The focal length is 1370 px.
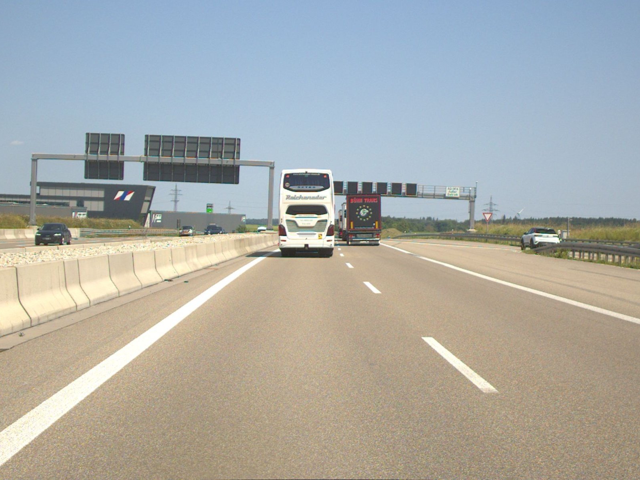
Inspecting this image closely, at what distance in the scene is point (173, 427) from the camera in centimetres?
1020

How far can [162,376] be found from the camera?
13.6 metres

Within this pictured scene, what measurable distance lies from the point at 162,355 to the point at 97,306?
8.49 m

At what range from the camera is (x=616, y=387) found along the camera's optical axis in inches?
504

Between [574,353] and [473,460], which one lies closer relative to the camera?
[473,460]

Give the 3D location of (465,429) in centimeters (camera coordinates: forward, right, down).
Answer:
(1017, 108, 140)

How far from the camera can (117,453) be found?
8942 millimetres

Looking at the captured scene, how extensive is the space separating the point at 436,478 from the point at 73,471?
7.22 feet

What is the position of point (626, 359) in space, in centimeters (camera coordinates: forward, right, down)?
(1546, 346, 134)

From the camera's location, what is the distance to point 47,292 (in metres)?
20.6

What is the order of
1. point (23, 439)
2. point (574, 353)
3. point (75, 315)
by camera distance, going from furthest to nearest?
1. point (75, 315)
2. point (574, 353)
3. point (23, 439)

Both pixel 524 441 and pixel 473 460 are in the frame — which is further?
pixel 524 441

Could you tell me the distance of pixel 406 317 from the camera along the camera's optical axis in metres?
22.1

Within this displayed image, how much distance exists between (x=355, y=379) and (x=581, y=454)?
447 cm

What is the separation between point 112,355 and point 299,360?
2.14 m

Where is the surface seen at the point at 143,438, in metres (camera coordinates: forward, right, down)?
(9.59, -1.24, 1.38)

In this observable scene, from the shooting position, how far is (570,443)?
949 centimetres

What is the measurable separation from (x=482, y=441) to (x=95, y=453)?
269 cm

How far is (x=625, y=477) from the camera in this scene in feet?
27.4

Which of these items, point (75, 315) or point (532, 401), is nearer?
point (532, 401)

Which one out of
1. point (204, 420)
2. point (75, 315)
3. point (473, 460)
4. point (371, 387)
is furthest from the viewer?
point (75, 315)

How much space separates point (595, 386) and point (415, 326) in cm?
726

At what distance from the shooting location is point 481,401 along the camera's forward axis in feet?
38.8
